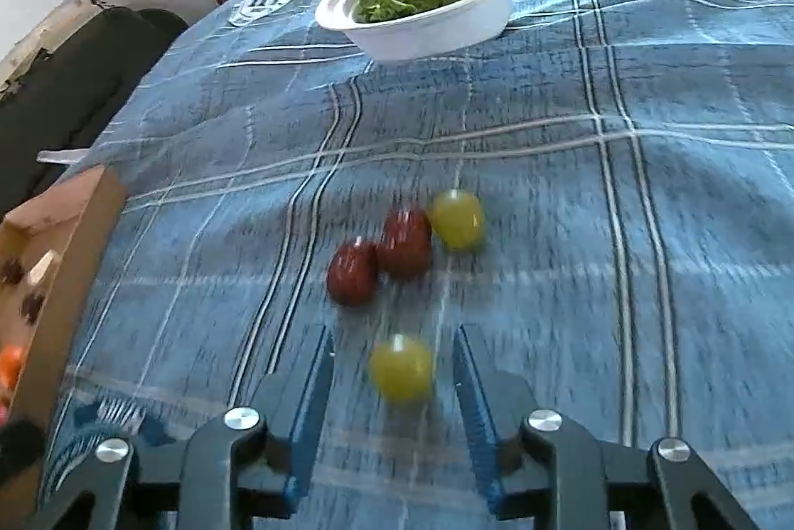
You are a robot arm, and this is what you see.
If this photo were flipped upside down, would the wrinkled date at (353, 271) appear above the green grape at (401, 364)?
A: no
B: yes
A: no
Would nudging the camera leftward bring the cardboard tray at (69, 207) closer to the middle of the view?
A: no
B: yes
B: yes
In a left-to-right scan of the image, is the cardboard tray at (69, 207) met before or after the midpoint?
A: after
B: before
B: before
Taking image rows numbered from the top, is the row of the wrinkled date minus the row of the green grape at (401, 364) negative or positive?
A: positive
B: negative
B: negative
